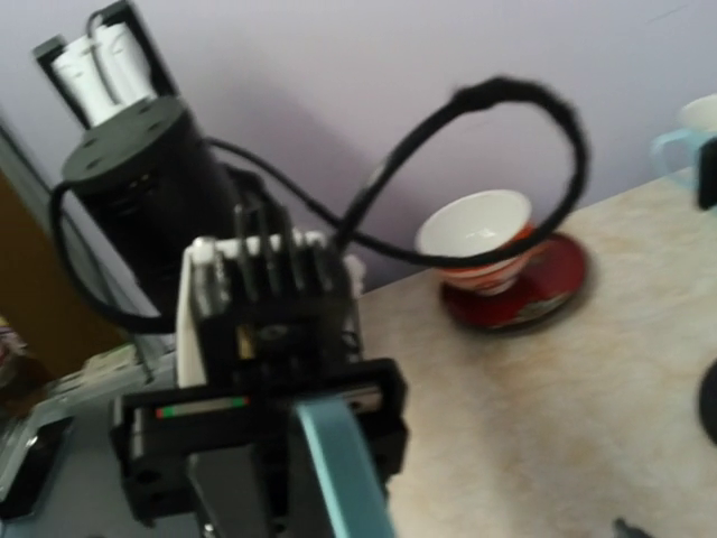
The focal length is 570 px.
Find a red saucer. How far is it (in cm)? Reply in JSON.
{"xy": [556, 274], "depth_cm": 57.1}
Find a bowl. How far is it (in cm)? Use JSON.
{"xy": [478, 223], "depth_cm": 60.8}
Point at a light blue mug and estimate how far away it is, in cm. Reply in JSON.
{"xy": [698, 117], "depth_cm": 53.1}
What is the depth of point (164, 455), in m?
0.157
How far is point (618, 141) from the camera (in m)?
0.670
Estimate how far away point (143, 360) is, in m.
0.742
